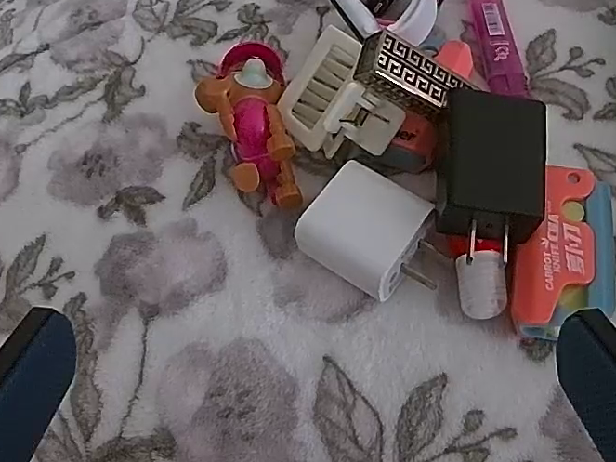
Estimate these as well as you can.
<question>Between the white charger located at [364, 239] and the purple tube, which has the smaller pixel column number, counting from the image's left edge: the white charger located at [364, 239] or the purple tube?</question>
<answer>the white charger</answer>
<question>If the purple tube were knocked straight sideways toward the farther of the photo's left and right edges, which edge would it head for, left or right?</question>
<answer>left</answer>
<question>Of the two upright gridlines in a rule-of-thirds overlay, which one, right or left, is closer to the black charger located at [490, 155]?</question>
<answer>right</answer>
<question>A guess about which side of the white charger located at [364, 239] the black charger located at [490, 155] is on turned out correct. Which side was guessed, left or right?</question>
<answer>right</answer>
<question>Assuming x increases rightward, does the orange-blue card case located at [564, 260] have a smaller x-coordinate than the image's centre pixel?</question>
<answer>no</answer>
